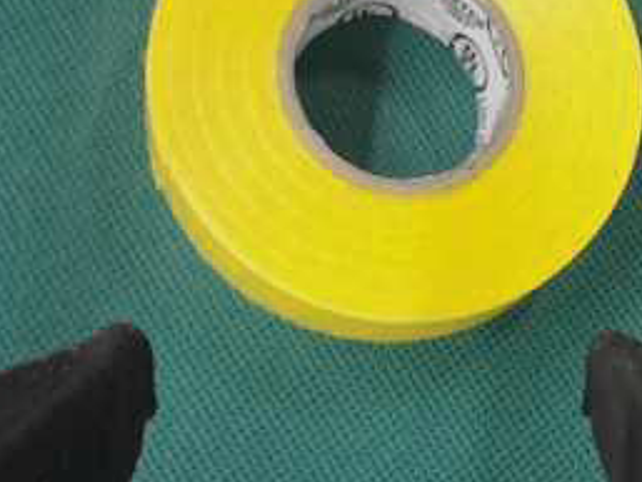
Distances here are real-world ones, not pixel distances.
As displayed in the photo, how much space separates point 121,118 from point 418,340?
2.22 inches

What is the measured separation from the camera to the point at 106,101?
0.821 feet

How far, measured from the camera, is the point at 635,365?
5.39 inches

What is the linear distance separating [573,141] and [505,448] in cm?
4.8

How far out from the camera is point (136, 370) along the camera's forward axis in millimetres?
150

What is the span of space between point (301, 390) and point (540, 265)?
41mm

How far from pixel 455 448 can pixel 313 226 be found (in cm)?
4.2

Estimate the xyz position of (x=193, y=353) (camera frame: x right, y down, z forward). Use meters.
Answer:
(-0.019, 0.017, 0.243)

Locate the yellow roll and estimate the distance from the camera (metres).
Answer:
[241, 168], 0.230 metres

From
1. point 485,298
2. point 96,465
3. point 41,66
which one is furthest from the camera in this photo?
point 41,66

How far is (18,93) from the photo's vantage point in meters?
0.249

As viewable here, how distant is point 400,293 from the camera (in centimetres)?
22.8

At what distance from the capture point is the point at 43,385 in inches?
5.14

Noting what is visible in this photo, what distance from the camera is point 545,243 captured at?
0.763ft

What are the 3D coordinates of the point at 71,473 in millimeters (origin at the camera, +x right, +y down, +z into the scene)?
(-20, 19, 130)

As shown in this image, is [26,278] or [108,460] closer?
[108,460]

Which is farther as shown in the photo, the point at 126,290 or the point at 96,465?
the point at 126,290

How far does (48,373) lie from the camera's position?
0.441 ft
